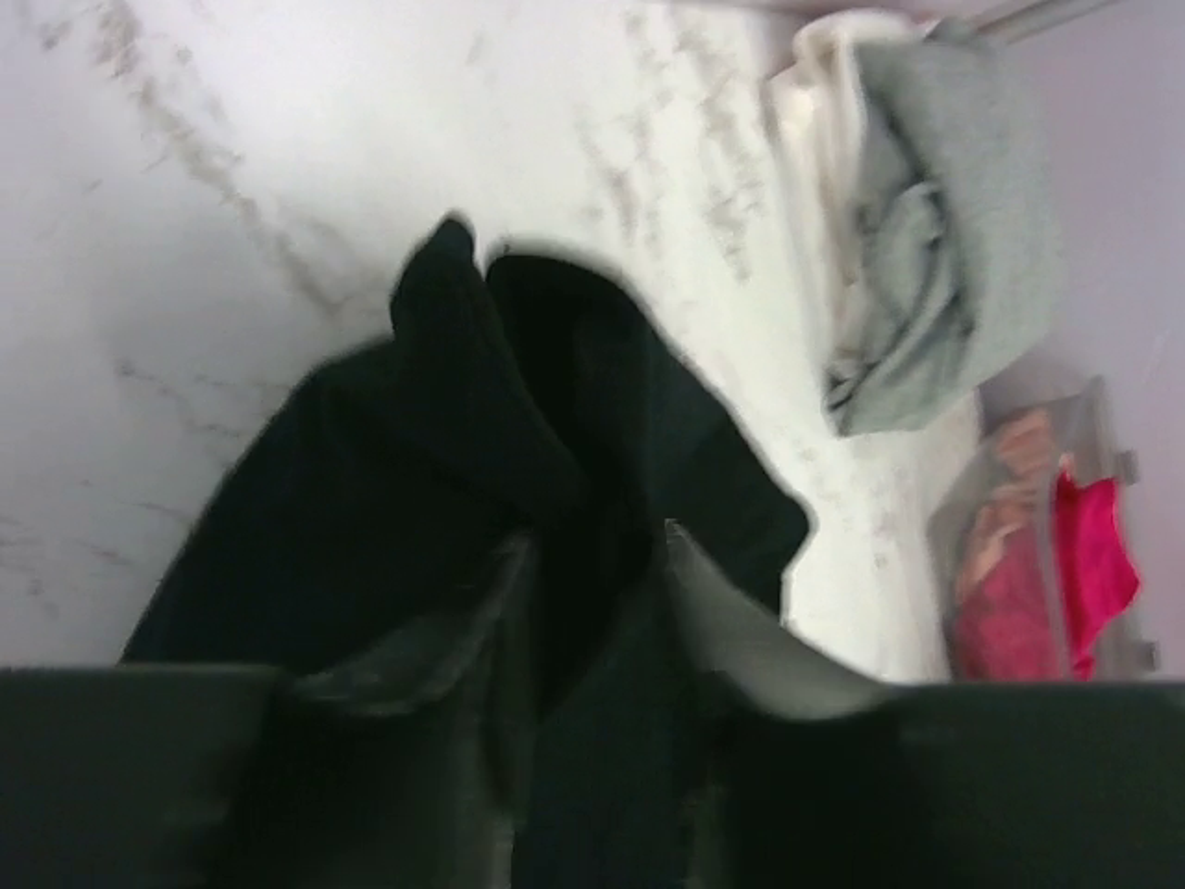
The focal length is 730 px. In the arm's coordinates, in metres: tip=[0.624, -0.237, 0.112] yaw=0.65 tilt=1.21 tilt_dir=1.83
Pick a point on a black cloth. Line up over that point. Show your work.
Black cloth: pixel (363, 513)
Spot straight below the gripper: (436, 545)
Gap right in the image ~ -0.016 m
Gap up in the image ~ 0.007 m
Image right, in the arm's axes = (cos(yaw), sin(yaw)) = (cos(0.65), sin(0.65)) = (0.796, 0.605)
Image up, in the arm's axes = (-sin(yaw), cos(yaw)) = (-0.605, 0.796)
Move = gap right * image right + gap up * image up = -0.016 * (0.796, 0.605) + 0.007 * (-0.605, 0.796) = (-0.017, -0.004) m
New position = tip + move = (0.624, -0.237) + (-0.017, -0.004) = (0.607, -0.241) m
Distance to move = sqrt((-0.017)**2 + (-0.004)**2) = 0.017 m
Lined up before moving (within 0.02 m)? 0.017 < 0.02, so yes
